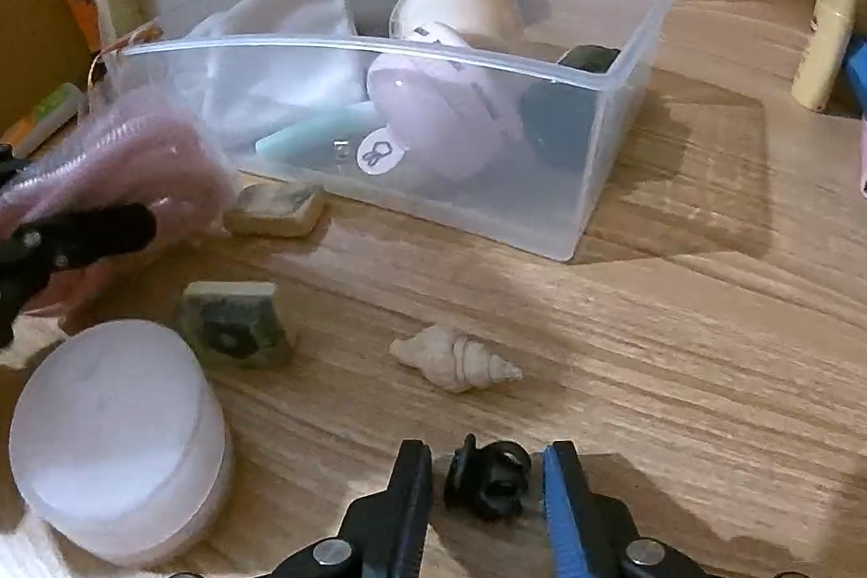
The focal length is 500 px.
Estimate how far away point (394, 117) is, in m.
0.153
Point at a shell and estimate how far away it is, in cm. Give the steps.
Pixel: (452, 361)
Endpoints: (438, 387), (472, 338)
Span in the image = √((472 - 438)² + (387 - 338)²) = 60 px
Real span ≈ 1.7 cm
Distance from the camera = focal length · real span / span in the image = 500 · 1.7 / 60 = 14.2 cm
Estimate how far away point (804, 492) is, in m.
0.120
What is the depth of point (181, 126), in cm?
13.7
